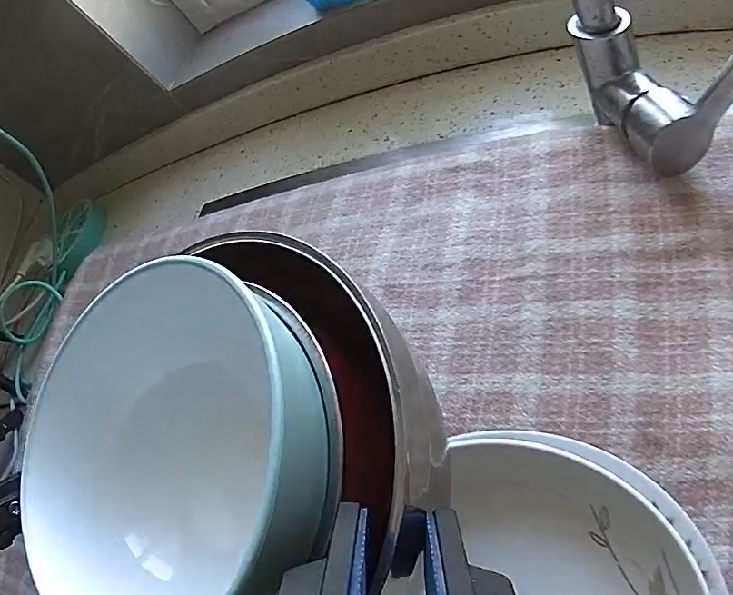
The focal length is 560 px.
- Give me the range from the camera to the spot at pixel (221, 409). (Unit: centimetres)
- 14.7 centimetres
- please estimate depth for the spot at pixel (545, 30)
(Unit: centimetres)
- 41.3 centimetres
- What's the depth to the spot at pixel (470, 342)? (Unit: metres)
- 0.290 metres
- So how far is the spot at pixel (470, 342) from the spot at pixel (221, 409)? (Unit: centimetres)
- 17.1 centimetres
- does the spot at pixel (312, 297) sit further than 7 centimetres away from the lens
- yep
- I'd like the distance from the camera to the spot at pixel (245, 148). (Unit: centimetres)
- 57.9 centimetres
